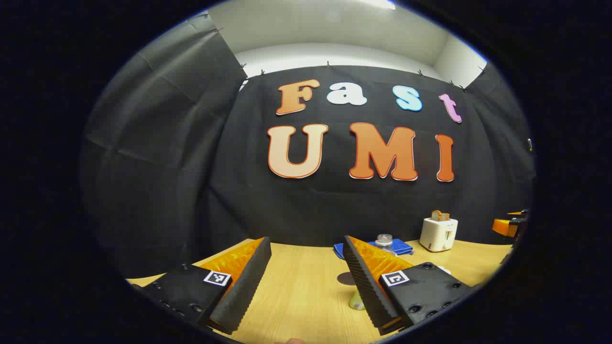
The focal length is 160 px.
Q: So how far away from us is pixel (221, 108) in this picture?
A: about 88.1 cm
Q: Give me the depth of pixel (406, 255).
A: about 49.7 cm
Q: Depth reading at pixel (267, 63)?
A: about 118.8 cm
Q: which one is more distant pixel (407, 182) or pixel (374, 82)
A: pixel (374, 82)
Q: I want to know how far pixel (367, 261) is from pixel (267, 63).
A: about 185.9 cm
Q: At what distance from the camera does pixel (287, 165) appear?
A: about 81.7 cm
